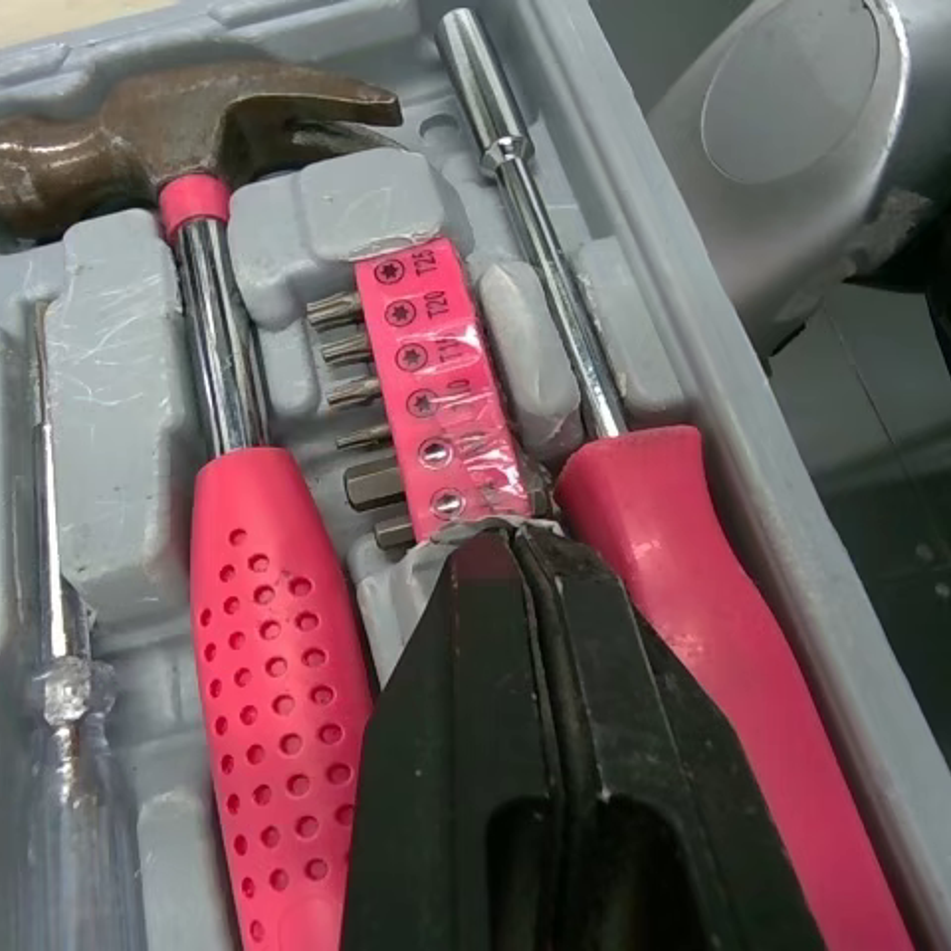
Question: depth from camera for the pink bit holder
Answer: 10.1 cm.

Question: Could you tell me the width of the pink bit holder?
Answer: 1.5 cm.

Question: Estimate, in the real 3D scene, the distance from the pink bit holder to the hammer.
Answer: 4.0 cm.

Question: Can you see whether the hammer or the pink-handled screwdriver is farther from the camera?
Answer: The hammer.

